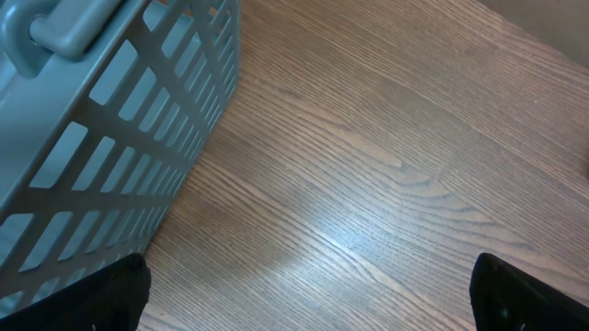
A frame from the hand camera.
Operator: Should you shift left or right to be lined up with the grey slatted basket at (109, 119)?
Robot: Left
